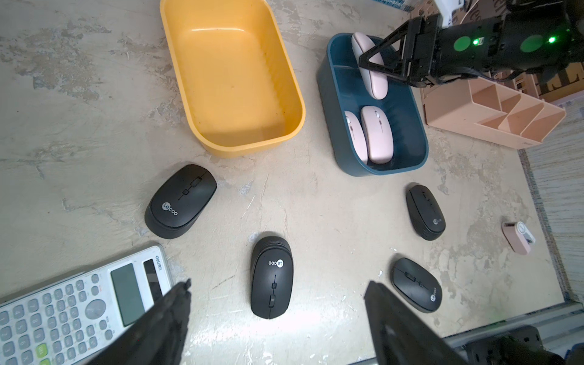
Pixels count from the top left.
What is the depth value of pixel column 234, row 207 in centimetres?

Approximately 30 centimeters

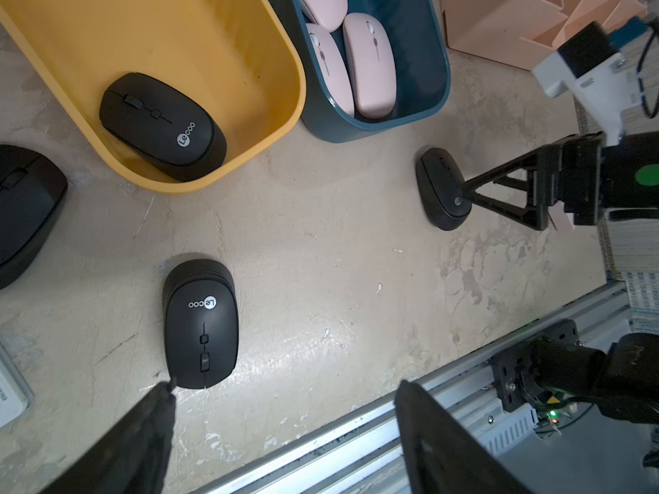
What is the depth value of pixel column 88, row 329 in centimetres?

Approximately 19 centimeters

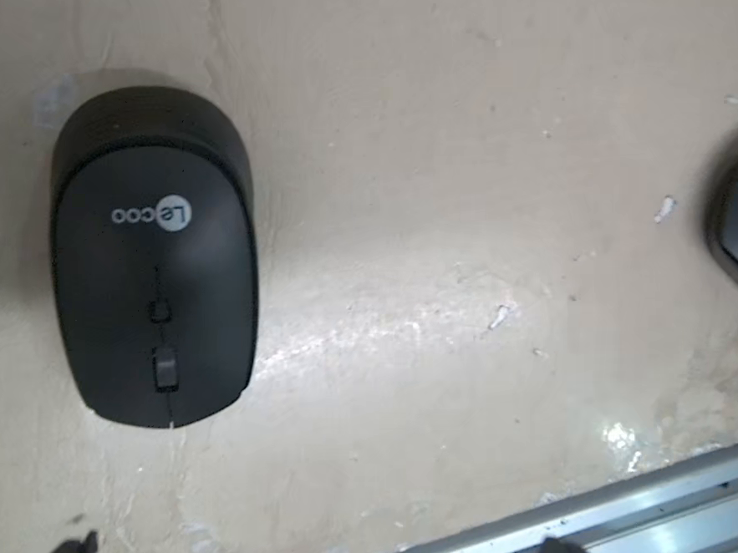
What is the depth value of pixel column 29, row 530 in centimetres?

Approximately 18 centimeters

